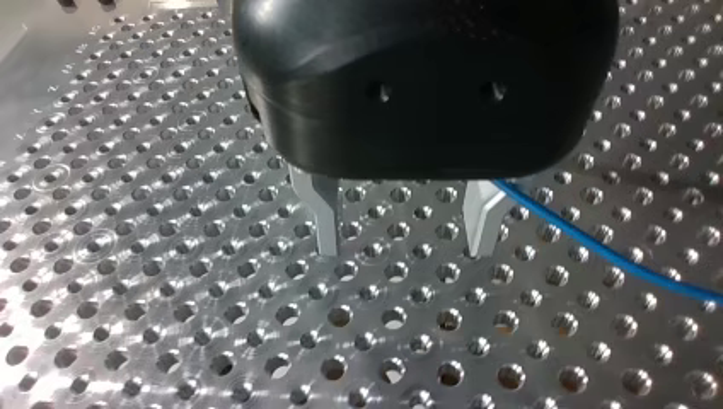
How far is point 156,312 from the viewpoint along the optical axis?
20.3 centimetres

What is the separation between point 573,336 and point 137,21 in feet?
1.046

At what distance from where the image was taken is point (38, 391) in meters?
0.186

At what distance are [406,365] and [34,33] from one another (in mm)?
329

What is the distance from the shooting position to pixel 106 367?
0.626 feet

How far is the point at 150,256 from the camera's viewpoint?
0.220 meters

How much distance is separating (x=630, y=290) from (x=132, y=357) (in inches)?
7.30

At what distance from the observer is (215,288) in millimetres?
209

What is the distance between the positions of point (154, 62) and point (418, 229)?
0.198 metres

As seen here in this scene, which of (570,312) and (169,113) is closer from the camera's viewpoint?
(570,312)

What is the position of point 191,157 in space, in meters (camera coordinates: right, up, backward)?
(-0.086, 0.031, -0.255)

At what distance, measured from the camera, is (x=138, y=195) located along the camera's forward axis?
0.245 metres

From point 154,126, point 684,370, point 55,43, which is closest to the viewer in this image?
point 684,370

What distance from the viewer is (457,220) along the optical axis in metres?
0.218

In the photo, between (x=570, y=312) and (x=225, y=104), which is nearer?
(x=570, y=312)

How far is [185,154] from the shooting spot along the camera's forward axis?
0.256 meters

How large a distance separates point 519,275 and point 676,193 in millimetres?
79

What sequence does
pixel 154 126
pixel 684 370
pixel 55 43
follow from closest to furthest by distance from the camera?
pixel 684 370 < pixel 154 126 < pixel 55 43

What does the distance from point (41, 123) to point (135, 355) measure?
16.2 centimetres

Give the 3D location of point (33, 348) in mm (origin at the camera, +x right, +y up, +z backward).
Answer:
(-127, -49, -197)

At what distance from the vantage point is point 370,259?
210mm

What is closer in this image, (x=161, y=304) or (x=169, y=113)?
(x=161, y=304)

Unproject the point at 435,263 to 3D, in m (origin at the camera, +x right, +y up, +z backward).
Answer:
(0.027, -0.017, -0.206)
